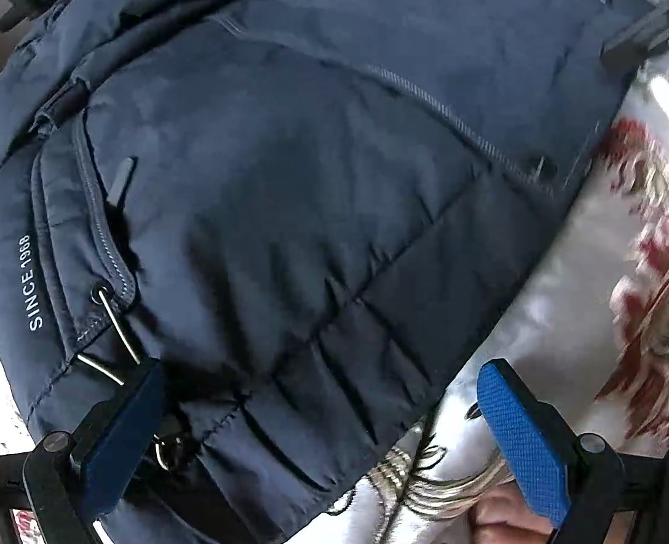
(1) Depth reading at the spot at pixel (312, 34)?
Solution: 21.1 cm
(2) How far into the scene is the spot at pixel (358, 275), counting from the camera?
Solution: 13.6 cm
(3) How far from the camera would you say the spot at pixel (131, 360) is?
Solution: 11.7 cm
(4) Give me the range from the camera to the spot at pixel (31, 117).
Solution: 22.4 cm
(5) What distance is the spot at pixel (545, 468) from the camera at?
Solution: 6.5 cm
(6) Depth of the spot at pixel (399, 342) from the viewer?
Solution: 12.7 cm
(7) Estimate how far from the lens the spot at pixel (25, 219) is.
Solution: 15.2 cm
